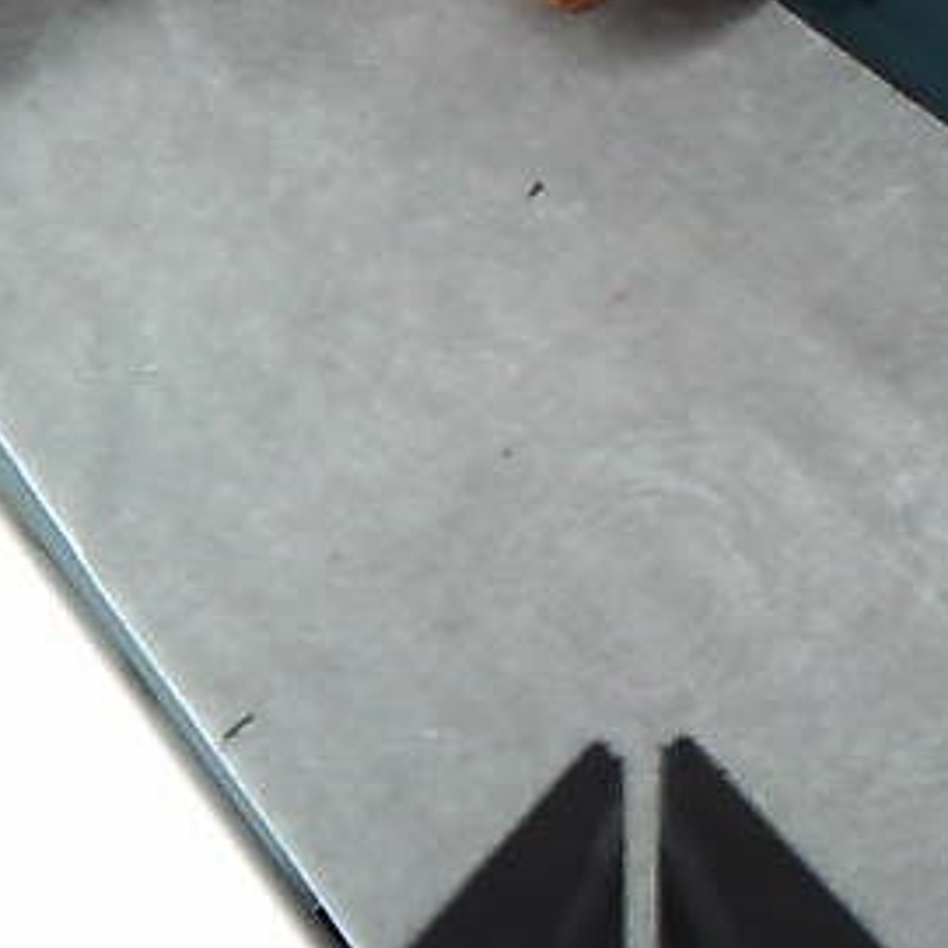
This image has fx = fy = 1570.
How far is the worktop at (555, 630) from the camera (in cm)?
38.0
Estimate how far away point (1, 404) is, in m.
0.436
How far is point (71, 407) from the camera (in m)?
0.430
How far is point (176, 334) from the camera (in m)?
0.432
